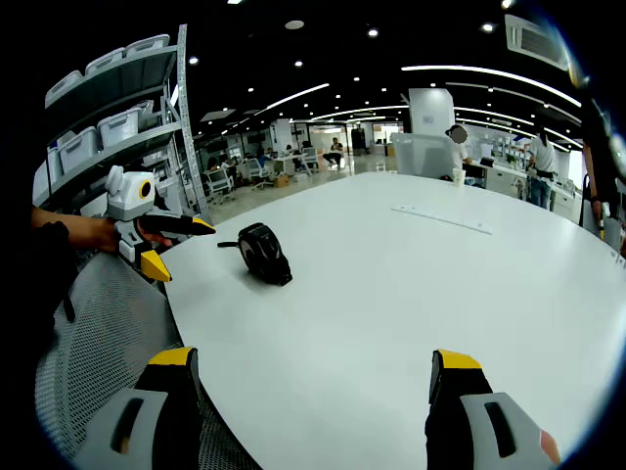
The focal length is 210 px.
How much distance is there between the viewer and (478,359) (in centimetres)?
14.8

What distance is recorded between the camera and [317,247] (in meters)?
0.406

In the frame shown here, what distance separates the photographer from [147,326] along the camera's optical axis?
20.3 centimetres

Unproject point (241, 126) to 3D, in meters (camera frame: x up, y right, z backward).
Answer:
(3.466, -2.112, -4.813)

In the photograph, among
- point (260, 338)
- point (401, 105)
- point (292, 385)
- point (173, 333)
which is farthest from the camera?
point (401, 105)

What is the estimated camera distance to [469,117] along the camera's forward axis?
3.879 meters

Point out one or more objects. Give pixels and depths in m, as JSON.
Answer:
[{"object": "tape measure", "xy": [263, 252], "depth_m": 0.303}]

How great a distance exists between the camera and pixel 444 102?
3214mm

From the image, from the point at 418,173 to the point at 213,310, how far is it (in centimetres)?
128.3

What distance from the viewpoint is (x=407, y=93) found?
3801mm

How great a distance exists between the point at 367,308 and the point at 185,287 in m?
0.331

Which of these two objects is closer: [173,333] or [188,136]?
[173,333]

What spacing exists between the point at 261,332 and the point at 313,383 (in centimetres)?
9.5

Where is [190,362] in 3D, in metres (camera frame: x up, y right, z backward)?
(-0.056, -0.062, -0.078)

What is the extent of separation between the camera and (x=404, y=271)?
0.302 m

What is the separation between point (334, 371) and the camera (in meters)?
0.180

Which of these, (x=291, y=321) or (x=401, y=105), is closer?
(x=291, y=321)

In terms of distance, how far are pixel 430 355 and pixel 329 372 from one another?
10.8cm
